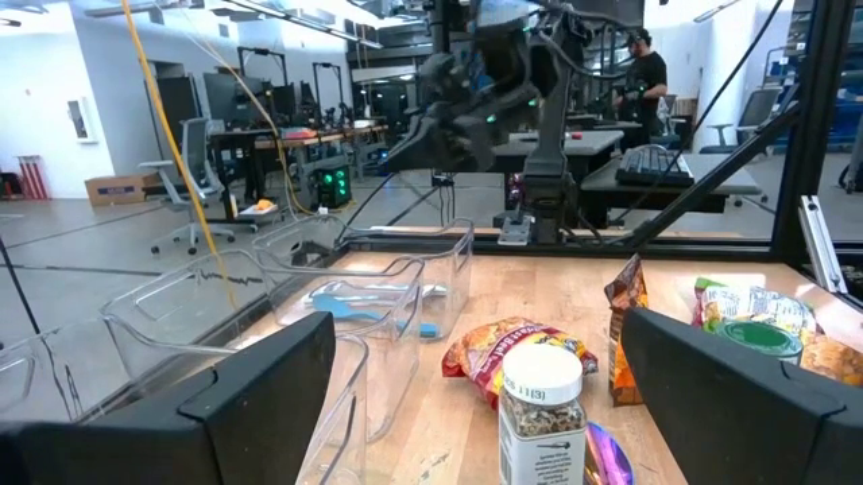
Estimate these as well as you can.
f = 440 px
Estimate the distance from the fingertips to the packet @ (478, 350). 31.2 centimeters
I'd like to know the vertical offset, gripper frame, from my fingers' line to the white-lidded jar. down by 11.4 centimeters
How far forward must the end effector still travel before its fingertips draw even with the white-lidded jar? 9.7 centimeters
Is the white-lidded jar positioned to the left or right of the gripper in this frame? right
